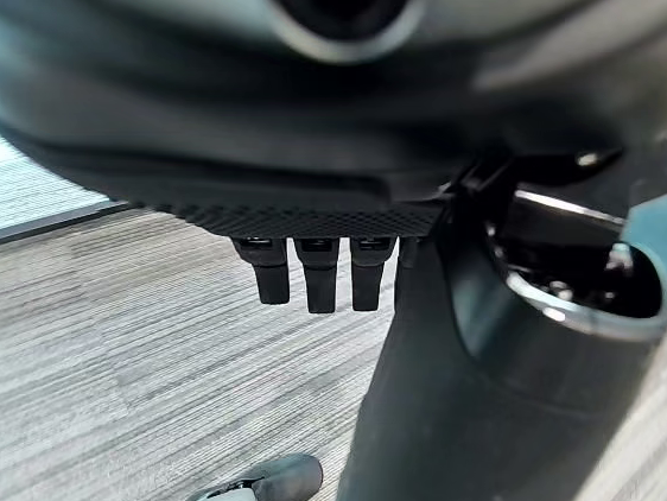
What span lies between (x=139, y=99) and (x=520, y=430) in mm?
80

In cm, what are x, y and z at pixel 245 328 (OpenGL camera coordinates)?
(-14.5, -12.9, -59.4)

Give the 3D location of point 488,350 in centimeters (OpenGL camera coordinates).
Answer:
(2.7, -1.7, -6.0)

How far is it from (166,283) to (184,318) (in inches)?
2.61

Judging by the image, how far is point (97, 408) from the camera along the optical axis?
0.506 metres

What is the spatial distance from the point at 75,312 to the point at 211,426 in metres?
0.262

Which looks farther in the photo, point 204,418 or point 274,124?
point 204,418

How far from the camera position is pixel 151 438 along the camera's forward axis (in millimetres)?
512

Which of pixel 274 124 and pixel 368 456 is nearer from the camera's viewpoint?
pixel 274 124

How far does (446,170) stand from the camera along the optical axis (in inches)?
2.39

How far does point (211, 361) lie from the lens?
56.3 centimetres

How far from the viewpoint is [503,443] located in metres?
0.063

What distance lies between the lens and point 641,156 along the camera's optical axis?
0.199 ft

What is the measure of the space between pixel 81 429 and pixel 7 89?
1.962ft

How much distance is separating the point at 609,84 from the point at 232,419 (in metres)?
0.602

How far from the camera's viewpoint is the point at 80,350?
52.9cm

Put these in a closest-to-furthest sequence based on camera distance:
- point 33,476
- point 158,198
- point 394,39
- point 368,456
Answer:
1. point 394,39
2. point 158,198
3. point 368,456
4. point 33,476

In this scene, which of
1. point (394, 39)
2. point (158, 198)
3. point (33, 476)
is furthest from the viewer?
point (33, 476)

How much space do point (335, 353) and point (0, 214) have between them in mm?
565

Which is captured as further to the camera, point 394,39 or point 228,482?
point 228,482

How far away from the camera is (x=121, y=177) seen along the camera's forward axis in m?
0.060

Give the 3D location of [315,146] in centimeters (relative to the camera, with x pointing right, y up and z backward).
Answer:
(-0.3, 1.6, -5.8)

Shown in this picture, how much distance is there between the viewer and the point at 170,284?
59.6 cm
